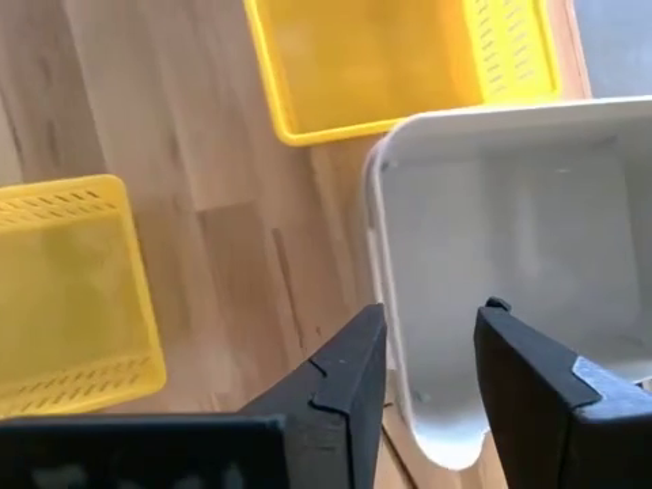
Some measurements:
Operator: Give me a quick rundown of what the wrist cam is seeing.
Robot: Two yellow plastic baskets and a larger white bin are sitting on a wood-look surface, with a greyish item cut off at the top right corner. The gripper's dark fingers are open at the bottom of the frame, with one overlapping the white bin. Nothing is being held.
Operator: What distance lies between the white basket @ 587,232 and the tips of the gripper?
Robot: Approx. 24.2 cm.
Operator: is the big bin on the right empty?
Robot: Yes, looks empty.
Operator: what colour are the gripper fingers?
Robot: Black
